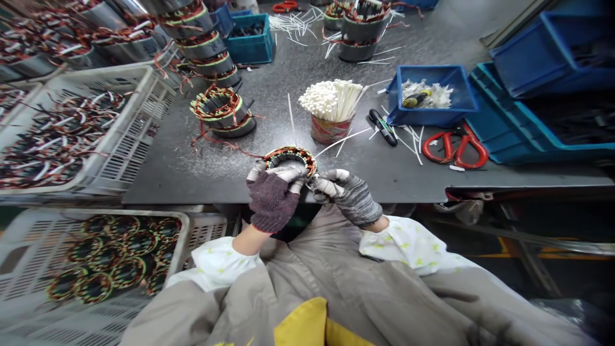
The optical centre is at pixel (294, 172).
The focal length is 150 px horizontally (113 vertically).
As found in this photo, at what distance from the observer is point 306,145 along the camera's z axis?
383mm

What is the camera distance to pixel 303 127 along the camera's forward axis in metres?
0.40

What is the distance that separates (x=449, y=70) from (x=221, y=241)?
2.412ft

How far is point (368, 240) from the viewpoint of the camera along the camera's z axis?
256 millimetres

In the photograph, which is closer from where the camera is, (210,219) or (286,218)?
(286,218)

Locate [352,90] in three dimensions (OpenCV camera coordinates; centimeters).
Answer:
(10.7, -20.1, 28.1)

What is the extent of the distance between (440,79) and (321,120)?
1.298ft

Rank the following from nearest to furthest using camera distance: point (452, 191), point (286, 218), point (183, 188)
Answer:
1. point (286, 218)
2. point (183, 188)
3. point (452, 191)

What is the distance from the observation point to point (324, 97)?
0.25m

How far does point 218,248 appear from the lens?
0.26 m

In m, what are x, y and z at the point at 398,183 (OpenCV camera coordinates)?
(0.220, 0.028, 0.321)

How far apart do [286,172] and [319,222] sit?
33.4 cm

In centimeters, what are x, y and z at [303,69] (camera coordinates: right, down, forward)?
(2.9, -46.1, 51.1)

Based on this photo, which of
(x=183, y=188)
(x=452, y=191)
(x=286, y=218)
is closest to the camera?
(x=286, y=218)

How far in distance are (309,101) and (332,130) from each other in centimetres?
8.6

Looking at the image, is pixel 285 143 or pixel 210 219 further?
pixel 210 219

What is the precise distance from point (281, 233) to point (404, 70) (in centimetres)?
71.9

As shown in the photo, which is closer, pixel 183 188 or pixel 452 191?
pixel 183 188

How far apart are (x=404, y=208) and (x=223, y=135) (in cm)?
89.0

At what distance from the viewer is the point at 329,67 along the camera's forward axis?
50.1 centimetres

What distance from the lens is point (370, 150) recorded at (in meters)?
0.36

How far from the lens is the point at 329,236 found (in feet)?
1.36

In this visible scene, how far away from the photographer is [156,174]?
39.2 cm
